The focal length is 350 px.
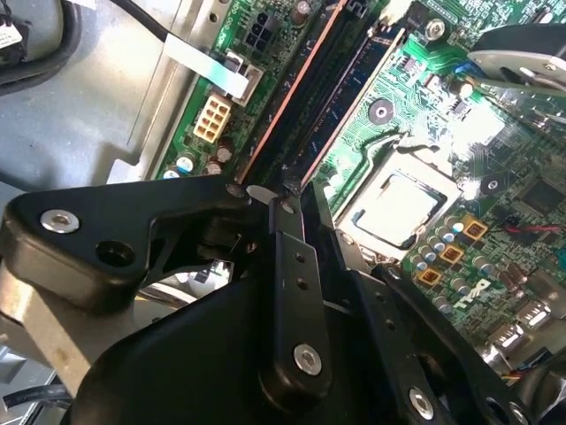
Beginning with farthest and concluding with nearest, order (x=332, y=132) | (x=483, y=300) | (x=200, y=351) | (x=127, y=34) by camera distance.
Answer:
1. (x=483, y=300)
2. (x=127, y=34)
3. (x=332, y=132)
4. (x=200, y=351)

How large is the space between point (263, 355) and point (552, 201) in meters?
0.198

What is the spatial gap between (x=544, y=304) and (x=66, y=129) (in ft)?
0.974

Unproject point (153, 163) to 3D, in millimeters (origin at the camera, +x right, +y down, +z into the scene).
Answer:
(-67, -25, 183)

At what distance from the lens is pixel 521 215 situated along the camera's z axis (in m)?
0.194

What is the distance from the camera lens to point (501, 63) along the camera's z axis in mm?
119

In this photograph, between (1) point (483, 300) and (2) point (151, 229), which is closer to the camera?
(2) point (151, 229)

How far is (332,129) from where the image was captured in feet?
0.453

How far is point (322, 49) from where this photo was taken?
0.144 metres

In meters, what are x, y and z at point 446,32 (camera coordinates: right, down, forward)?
(0.071, -0.078, 0.150)

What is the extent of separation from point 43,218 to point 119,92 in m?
0.127

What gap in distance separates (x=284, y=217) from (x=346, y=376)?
5.6cm

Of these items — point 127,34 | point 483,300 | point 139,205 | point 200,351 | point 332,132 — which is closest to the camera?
point 200,351

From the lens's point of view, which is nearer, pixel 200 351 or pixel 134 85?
pixel 200 351

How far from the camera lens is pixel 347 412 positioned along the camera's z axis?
0.212 ft

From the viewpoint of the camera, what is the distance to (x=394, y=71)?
0.156 m

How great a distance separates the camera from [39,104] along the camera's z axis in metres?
0.174

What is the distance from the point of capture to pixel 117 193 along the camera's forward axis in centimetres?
8.4

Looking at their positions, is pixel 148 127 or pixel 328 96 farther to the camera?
pixel 148 127

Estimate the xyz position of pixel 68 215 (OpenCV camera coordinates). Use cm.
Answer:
(-4.3, 0.1, 7.1)

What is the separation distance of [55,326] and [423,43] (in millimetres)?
165

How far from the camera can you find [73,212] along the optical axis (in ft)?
0.237

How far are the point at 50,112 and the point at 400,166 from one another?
17.9 centimetres
